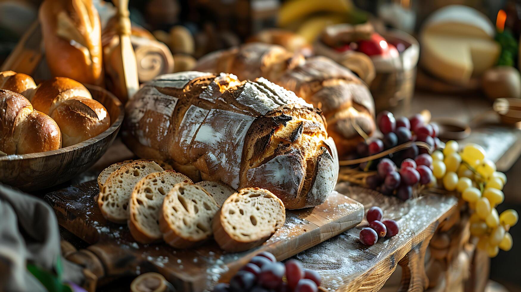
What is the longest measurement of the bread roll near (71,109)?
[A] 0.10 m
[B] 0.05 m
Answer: [A]
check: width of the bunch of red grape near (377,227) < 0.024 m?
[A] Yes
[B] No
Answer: [B]
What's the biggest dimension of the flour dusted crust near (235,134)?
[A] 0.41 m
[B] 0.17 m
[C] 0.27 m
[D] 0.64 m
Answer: [C]
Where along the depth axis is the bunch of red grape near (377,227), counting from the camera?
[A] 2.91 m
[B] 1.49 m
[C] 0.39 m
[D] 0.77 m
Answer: [D]
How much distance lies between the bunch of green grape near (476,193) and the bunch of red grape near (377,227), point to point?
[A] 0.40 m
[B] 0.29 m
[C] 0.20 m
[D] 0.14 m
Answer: [C]
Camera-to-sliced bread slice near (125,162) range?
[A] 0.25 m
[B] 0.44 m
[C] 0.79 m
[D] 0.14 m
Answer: [C]
